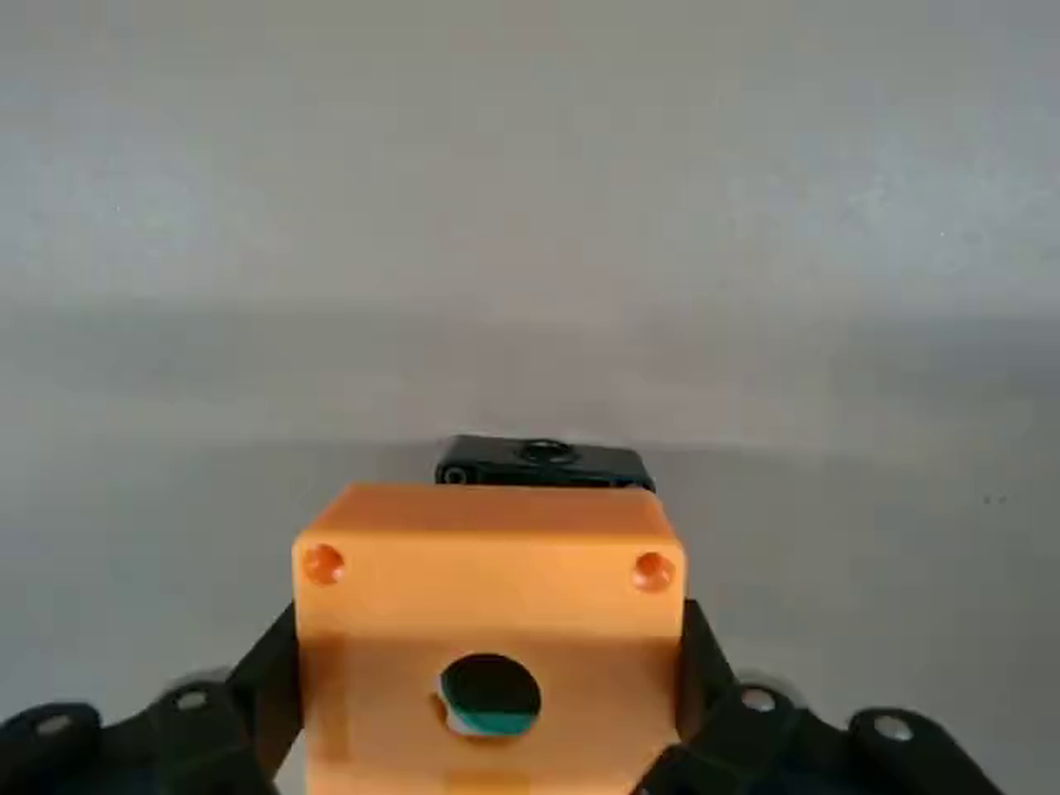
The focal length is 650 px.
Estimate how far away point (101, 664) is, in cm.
25.8
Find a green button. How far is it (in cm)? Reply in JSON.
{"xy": [491, 719], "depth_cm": 13.0}
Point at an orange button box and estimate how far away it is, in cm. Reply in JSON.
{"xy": [491, 638], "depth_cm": 12.5}
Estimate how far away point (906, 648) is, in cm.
24.9
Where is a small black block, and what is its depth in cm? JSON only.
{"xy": [545, 464], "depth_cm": 21.0}
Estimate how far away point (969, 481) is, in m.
0.235
